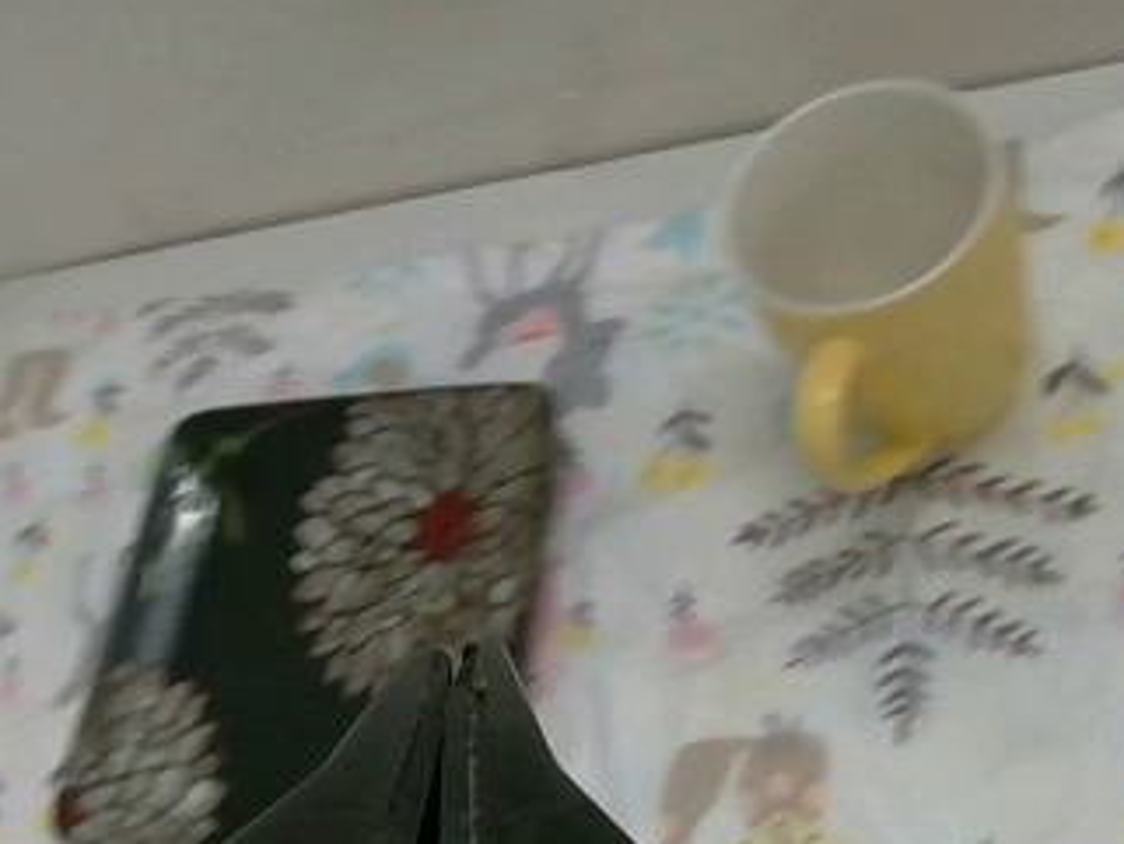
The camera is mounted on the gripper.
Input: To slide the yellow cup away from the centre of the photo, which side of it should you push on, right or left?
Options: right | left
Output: left
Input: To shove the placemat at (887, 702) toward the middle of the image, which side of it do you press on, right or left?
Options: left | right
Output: right
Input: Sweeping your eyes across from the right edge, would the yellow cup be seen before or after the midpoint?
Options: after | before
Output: before
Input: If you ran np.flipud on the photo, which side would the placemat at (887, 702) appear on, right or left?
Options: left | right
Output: right
